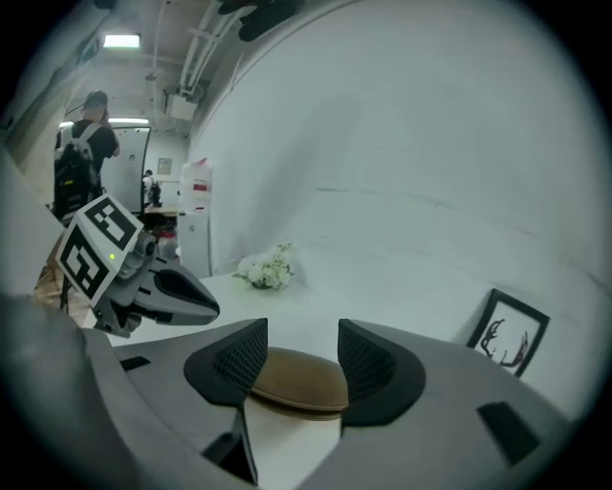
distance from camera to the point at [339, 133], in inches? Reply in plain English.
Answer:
The point at [339, 133] is at a depth of 13.2 inches.
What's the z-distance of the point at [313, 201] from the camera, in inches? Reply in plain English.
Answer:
The camera is separated from the point at [313, 201] by 16.4 inches.
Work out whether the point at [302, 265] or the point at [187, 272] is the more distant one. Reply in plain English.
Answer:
Of the point at [302, 265] and the point at [187, 272], the one farther from the camera is the point at [302, 265].
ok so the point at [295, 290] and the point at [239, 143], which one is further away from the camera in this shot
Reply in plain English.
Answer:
Comparing the point at [295, 290] with the point at [239, 143], the object at greater depth is the point at [239, 143].
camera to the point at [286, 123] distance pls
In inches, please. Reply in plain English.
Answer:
The point at [286, 123] sits 18.1 inches from the camera.
